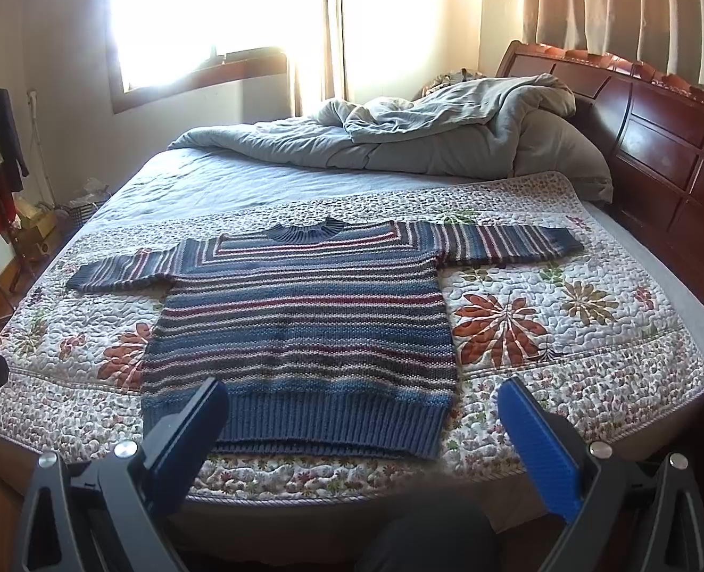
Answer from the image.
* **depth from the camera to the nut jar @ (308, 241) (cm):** nut jar not found
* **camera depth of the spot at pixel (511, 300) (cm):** 52.4
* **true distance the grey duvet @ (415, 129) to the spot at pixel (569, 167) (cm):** 52.8
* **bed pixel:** (235, 176)
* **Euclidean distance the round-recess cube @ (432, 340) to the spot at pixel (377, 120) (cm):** no round-recess cube in this image
